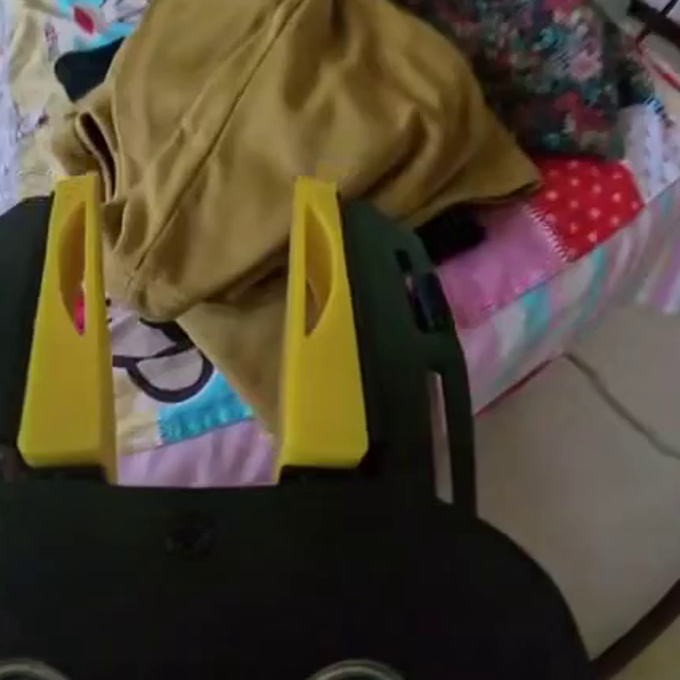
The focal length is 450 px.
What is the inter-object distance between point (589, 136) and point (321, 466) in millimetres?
360

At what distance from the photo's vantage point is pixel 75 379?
2.56 inches

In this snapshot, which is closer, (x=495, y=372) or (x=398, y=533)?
(x=398, y=533)

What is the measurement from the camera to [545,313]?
314mm

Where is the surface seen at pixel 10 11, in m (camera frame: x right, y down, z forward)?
(-0.543, -0.538, 0.468)

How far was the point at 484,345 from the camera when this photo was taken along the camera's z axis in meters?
0.303

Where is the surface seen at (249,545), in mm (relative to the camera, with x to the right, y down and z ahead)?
(-9, 26, 54)

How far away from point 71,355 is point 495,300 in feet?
0.914

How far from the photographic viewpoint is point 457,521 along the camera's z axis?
6.4cm

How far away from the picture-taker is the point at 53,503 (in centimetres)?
4.9

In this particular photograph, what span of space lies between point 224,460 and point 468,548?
0.248 m

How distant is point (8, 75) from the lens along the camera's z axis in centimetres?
40.1

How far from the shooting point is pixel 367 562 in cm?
5.7

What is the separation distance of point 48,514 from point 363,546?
3.9 cm

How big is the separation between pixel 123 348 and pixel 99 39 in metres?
0.445

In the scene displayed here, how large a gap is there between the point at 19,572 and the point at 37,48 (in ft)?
2.225

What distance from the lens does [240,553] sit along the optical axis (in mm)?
53

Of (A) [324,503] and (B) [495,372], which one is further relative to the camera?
(B) [495,372]

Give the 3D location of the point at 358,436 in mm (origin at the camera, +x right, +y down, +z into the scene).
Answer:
(3, 15, 73)

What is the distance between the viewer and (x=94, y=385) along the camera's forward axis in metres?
0.065
